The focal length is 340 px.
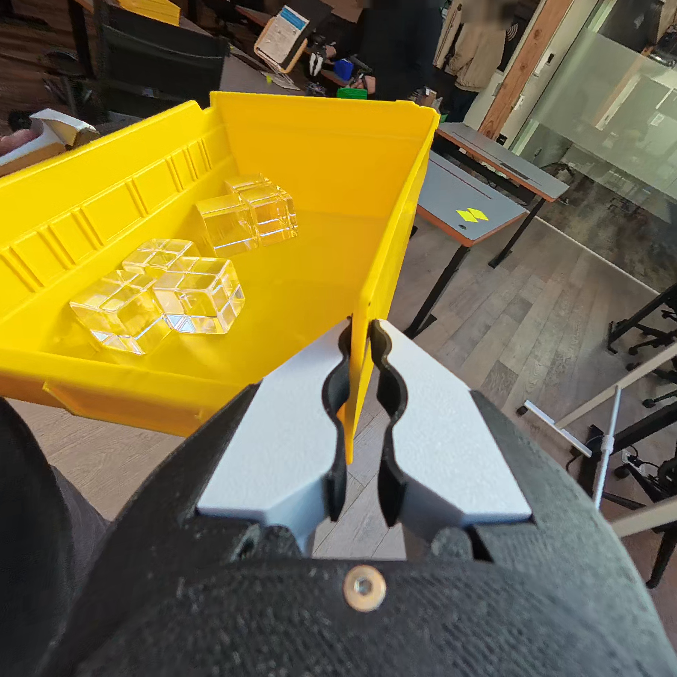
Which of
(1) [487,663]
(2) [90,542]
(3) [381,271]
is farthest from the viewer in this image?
(2) [90,542]

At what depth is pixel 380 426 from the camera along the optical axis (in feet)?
5.328

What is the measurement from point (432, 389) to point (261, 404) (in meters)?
0.045

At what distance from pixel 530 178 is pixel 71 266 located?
3374 millimetres

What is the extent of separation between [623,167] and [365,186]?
5.481 m

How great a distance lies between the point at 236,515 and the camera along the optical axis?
64 mm

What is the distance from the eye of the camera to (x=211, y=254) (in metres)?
0.320

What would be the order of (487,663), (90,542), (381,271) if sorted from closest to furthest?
(487,663) → (381,271) → (90,542)

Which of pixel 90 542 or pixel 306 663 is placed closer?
pixel 306 663

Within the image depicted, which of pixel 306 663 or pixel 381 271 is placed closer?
pixel 306 663

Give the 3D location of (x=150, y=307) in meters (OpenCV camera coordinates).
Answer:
(-0.118, -0.019, 0.232)

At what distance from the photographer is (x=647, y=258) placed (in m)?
4.247

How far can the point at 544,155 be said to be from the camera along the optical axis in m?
4.614

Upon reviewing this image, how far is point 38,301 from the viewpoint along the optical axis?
0.683ft

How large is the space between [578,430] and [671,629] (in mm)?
959

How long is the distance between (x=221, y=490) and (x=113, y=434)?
1.468 m

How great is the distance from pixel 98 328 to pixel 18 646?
15.6 cm

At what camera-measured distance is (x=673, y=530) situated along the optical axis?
1.419 metres

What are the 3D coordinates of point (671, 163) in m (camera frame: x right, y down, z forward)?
(3.881, -2.033, 3.749)

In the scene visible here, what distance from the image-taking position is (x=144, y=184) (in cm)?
26.9

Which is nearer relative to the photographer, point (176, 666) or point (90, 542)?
point (176, 666)

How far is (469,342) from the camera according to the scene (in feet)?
7.533

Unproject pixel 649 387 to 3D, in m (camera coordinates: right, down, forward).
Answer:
(2.547, 0.401, 2.585)
